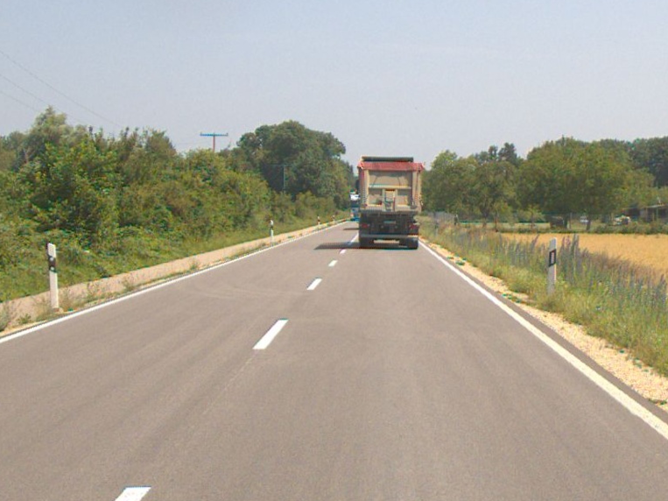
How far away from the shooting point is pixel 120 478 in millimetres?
8282

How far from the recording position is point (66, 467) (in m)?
8.74

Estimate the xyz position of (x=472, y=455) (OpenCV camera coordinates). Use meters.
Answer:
(0.88, 1.24, 8.95)

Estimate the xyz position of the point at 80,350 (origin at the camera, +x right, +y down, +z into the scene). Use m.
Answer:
(-2.89, 1.09, 16.41)

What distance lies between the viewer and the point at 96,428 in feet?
34.0

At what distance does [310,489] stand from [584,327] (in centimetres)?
1182

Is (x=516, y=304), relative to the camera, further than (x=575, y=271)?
No

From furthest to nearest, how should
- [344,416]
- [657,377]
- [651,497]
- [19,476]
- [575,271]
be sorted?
[575,271] → [657,377] → [344,416] → [19,476] → [651,497]

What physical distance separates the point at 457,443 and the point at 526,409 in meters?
1.84

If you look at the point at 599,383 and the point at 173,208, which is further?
the point at 173,208

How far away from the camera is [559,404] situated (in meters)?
11.4

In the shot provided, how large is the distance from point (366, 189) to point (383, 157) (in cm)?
1010

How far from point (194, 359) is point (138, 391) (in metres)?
2.53

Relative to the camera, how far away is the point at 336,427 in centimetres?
1003

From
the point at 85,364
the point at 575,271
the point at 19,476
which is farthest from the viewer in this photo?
the point at 575,271

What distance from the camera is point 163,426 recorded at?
10.3m

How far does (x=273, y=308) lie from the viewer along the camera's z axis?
22341mm

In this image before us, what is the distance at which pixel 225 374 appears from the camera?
1340 cm

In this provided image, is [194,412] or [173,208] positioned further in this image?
[173,208]

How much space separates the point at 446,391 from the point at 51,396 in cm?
340

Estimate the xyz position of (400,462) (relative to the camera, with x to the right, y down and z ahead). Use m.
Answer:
(0.41, 1.24, 8.67)

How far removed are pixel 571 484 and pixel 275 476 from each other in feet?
5.56

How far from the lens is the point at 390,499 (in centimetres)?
757
